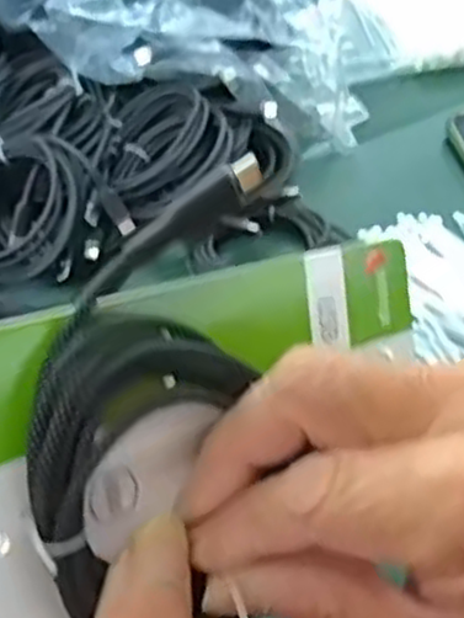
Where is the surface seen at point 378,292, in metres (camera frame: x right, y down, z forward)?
(0.047, -0.005, 0.280)

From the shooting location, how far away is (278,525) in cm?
20.5

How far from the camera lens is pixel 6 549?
208 mm

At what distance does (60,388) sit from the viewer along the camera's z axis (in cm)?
20.5

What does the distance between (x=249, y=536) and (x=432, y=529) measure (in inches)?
1.81

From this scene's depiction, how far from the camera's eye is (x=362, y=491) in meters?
0.20

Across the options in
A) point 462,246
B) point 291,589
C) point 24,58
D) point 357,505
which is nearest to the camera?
point 357,505

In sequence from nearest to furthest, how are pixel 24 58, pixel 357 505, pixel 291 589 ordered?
pixel 357 505 → pixel 291 589 → pixel 24 58

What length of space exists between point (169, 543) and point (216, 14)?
1.119ft

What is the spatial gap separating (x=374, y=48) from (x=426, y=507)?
545mm

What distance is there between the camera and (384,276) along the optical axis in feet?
0.92

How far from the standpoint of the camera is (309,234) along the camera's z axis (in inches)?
21.45

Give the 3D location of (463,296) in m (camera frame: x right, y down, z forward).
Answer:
(0.132, -0.007, 0.503)

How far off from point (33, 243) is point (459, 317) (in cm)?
25.3

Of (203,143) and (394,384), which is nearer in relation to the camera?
(394,384)

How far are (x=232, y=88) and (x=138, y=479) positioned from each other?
0.39m

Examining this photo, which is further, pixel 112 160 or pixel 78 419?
pixel 112 160

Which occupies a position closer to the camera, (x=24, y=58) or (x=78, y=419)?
(x=78, y=419)

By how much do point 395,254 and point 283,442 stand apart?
0.09 meters

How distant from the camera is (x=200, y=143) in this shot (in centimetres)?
54.5

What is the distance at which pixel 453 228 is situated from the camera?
0.55 metres

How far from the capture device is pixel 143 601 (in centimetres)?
21.2

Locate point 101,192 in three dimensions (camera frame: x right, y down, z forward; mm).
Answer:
(-74, -66, 518)
